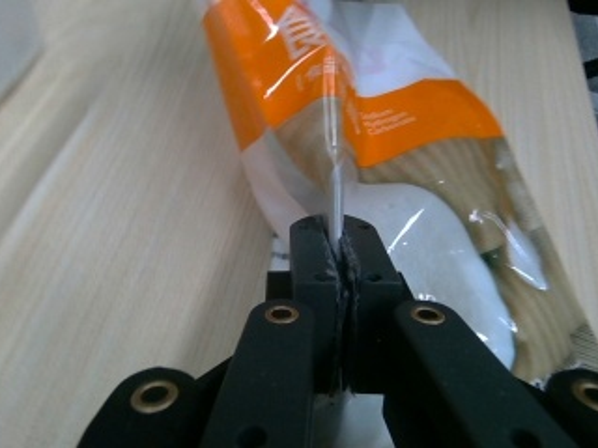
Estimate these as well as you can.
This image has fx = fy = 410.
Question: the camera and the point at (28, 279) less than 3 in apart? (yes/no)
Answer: No.

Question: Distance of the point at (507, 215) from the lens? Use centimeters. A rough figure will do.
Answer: 15

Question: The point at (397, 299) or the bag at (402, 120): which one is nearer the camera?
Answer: point at (397, 299)

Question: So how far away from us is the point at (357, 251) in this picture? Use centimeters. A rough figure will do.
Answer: 9

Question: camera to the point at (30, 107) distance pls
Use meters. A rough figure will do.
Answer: 0.15

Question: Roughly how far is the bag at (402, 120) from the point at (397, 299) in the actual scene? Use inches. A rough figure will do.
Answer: 4

